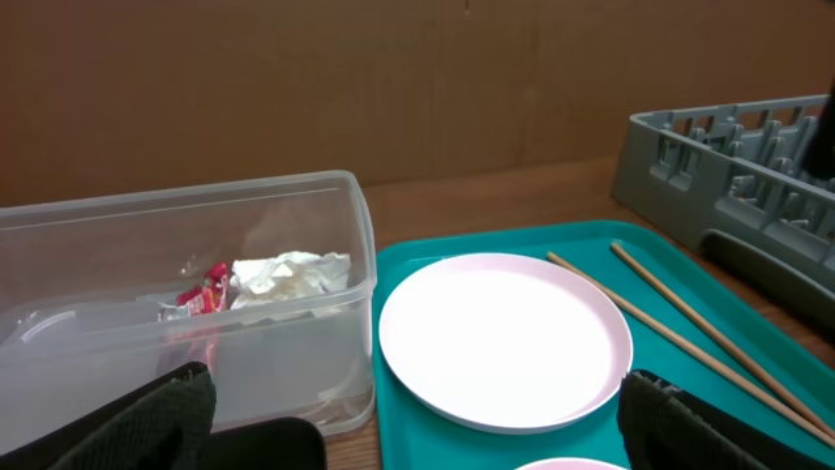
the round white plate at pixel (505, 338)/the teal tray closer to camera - The teal tray
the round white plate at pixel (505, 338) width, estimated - 0.182 m
